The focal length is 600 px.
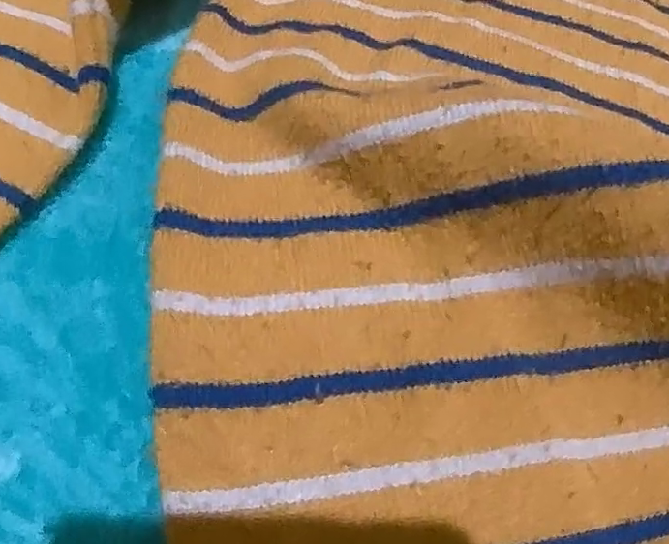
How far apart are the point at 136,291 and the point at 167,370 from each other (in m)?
0.030

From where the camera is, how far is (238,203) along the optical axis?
14.2 cm

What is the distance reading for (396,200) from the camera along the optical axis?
13.5 cm

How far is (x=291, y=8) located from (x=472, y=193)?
102mm

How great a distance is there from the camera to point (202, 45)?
170 mm

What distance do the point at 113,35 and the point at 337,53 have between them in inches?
2.63

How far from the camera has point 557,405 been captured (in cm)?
11.3

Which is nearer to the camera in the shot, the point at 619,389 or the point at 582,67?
the point at 619,389

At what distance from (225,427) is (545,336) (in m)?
0.068

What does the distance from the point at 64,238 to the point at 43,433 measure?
54 millimetres

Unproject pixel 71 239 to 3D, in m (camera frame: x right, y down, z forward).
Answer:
(-0.071, -0.012, 0.151)

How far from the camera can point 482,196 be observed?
12.8 centimetres

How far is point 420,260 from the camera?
130 mm

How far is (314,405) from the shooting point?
4.58 inches

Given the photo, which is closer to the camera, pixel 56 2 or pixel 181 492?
pixel 181 492

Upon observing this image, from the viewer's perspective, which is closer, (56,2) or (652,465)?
(652,465)

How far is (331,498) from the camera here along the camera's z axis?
107 mm

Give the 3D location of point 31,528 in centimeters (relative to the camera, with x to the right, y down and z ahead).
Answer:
(-6.9, 5.3, 11.2)

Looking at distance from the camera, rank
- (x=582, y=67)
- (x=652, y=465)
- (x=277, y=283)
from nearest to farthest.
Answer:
(x=652, y=465), (x=277, y=283), (x=582, y=67)

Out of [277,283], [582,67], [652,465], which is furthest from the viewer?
[582,67]

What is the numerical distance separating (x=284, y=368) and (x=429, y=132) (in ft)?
0.203

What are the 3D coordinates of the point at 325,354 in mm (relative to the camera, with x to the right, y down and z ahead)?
(-2, 17, 122)

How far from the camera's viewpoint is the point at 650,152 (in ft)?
0.385
